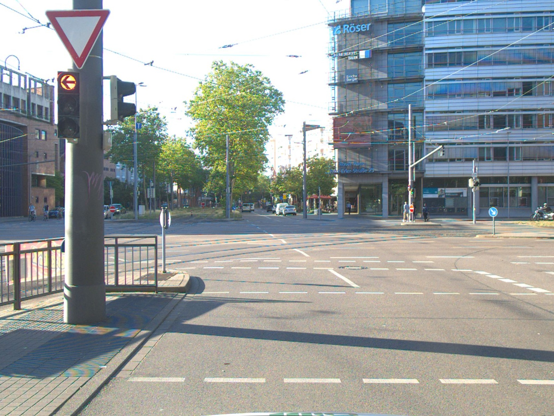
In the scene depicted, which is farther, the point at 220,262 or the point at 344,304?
the point at 220,262

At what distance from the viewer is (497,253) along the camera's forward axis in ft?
59.0

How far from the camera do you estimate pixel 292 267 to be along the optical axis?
14.2m

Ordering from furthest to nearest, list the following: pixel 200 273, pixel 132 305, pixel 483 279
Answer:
pixel 200 273 → pixel 483 279 → pixel 132 305

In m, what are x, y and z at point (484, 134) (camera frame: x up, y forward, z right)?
(7.42, 59.23, 22.08)

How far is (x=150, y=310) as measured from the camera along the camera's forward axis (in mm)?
8251

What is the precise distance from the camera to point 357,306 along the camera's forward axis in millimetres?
8616

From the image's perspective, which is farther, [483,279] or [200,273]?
[200,273]

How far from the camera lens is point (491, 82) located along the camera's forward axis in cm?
5914

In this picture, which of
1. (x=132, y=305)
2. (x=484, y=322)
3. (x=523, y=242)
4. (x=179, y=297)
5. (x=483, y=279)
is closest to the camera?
(x=484, y=322)

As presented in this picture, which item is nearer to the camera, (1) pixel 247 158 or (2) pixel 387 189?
(2) pixel 387 189

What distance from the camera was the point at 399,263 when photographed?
15.2 metres

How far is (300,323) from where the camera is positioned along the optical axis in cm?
740

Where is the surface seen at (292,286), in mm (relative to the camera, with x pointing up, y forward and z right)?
(-1444, 10765, 290)

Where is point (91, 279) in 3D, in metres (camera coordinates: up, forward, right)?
(-0.89, 7.36, -2.43)

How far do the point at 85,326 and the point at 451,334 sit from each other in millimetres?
4622

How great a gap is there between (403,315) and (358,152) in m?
56.3

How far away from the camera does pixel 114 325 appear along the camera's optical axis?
7319 millimetres

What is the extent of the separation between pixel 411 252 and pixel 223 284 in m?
8.99

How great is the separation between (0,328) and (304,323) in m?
3.87

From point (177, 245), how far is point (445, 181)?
150 ft

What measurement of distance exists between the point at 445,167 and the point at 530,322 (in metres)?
54.7

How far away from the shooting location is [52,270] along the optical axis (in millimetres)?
9188
